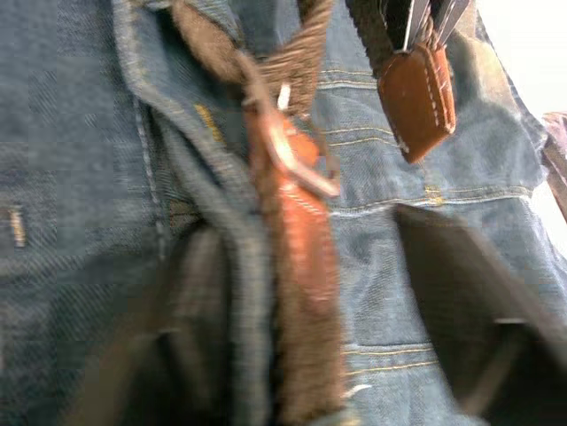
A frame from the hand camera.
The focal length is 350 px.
farther from camera: the spot at pixel <385, 400> or the spot at pixel <485, 283>? The spot at pixel <385, 400>, by depth.
The spot at pixel <563, 177> vs the spot at pixel <335, 384>: is the first one nearer the camera? nope
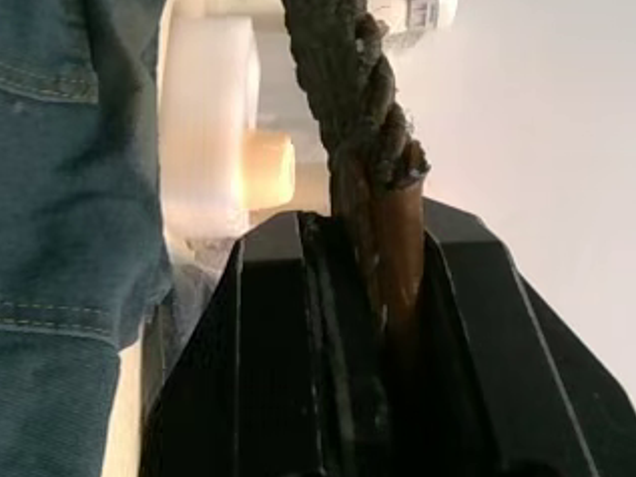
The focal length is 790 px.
farther from camera: the spot at pixel <490, 325> or the spot at pixel <105, 93>? The spot at pixel <105, 93>, by depth.
The spot at pixel <15, 417> vs the spot at pixel <370, 233>: is the first one nearer the camera? nope
